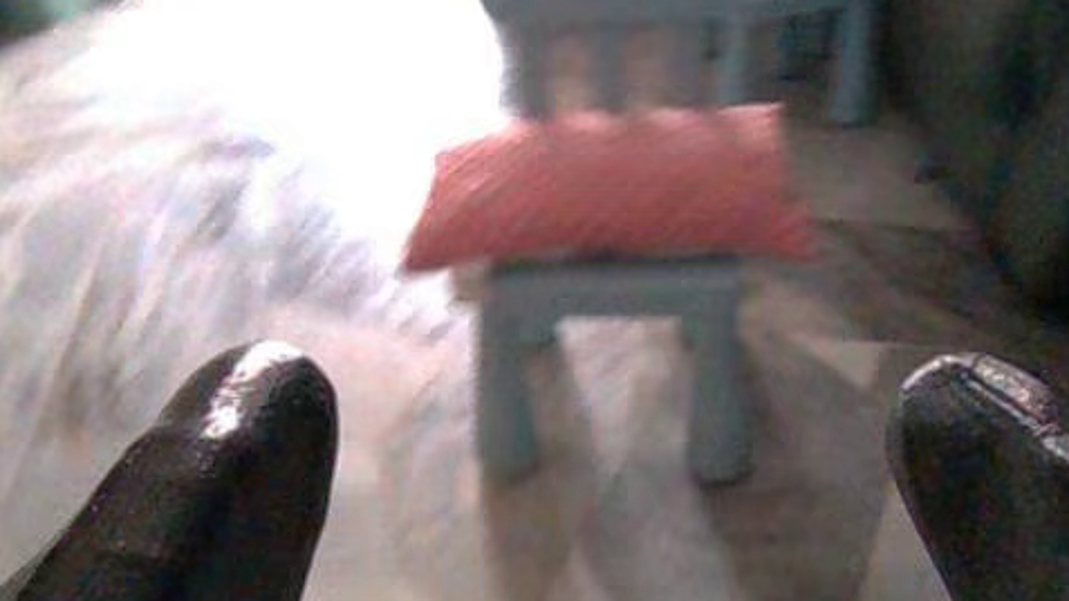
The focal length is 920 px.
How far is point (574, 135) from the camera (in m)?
1.06
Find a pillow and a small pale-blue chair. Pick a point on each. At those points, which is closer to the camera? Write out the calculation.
Pillow: pixel (612, 187), depth ≈ 97.7 cm
Small pale-blue chair: pixel (612, 43), depth ≈ 111.0 cm
Depths: 97.7 < 111.0
Closer to the camera: pillow
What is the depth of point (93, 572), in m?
0.06
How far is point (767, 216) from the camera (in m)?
0.96
